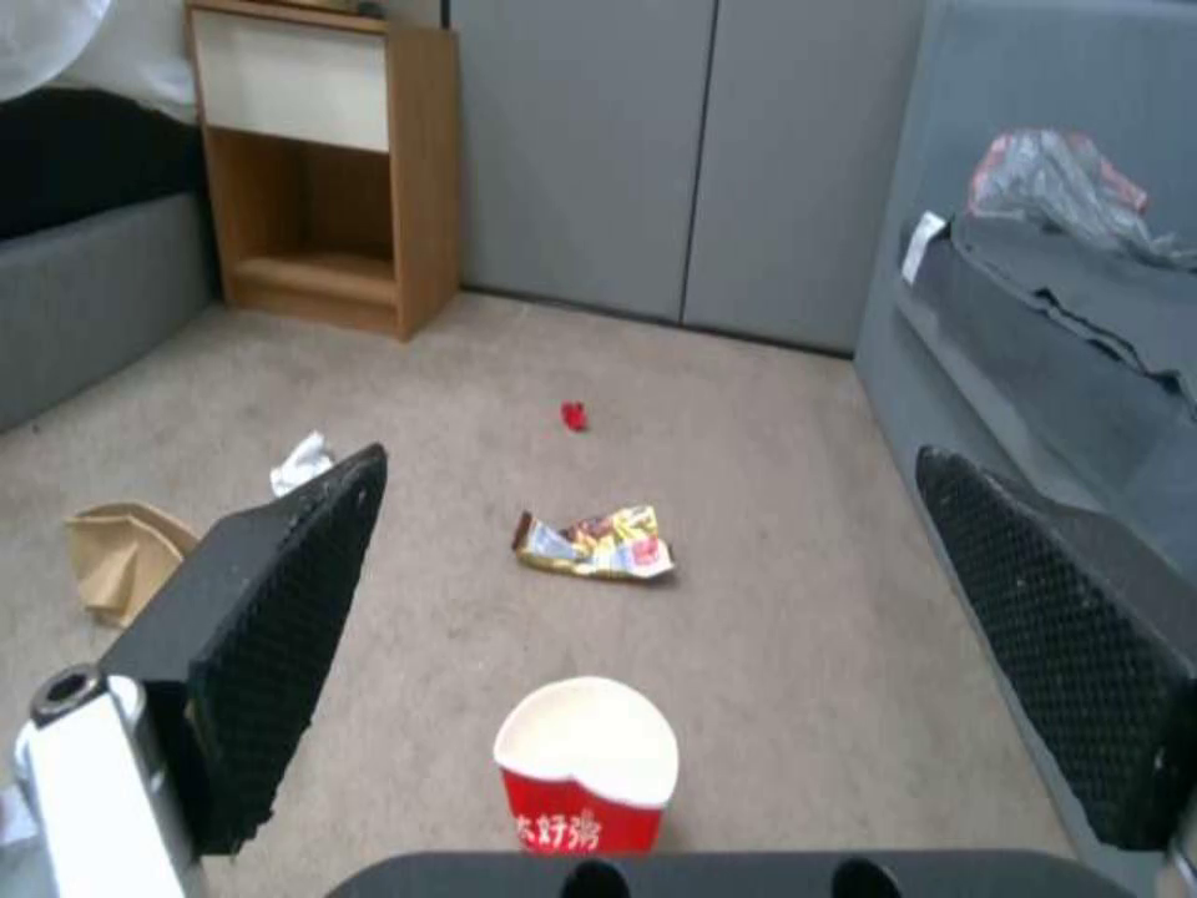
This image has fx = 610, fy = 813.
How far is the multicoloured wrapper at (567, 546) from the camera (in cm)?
75.9
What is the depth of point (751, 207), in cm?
135.4
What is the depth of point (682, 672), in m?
0.617
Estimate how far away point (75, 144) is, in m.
0.901
